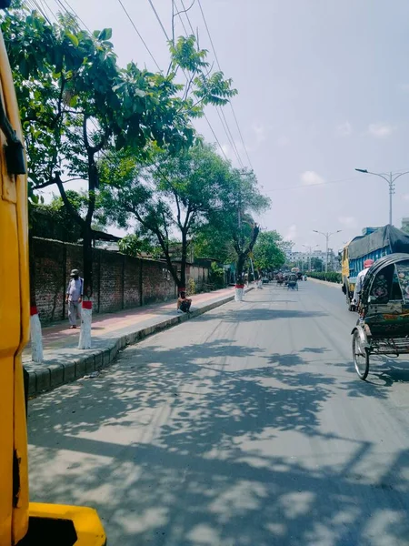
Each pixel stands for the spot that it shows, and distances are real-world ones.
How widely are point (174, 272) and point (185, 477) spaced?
14635mm

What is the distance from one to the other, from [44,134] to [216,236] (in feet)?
43.4

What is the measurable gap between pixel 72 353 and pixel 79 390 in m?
1.73

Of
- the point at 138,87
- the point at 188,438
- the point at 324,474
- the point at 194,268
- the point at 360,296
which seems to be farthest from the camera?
the point at 194,268

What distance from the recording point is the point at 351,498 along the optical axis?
2.72m

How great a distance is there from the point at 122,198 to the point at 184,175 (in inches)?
107

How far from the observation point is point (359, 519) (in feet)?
8.15

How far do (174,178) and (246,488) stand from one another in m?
15.0

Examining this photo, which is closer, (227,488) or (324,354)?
(227,488)

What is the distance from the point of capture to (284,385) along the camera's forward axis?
5.51 meters

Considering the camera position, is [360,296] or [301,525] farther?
[360,296]

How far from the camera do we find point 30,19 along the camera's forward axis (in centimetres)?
458

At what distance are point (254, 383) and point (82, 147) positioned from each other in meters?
6.43

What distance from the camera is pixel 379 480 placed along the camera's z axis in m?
2.94

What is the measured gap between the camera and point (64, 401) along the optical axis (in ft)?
16.9

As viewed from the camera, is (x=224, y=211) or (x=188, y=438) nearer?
(x=188, y=438)

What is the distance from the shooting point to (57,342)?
8.83 metres

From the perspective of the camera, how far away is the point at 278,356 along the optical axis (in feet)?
24.8

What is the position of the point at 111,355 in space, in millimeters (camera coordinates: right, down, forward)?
(-1789, 1580, 7973)

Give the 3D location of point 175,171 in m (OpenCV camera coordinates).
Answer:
(-1.16, -4.12, 16.89)

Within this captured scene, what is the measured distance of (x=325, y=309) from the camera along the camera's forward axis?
663 inches

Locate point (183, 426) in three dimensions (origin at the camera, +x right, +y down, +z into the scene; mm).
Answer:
(-210, 1509, 4090)

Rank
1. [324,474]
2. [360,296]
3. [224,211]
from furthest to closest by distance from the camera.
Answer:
1. [224,211]
2. [360,296]
3. [324,474]
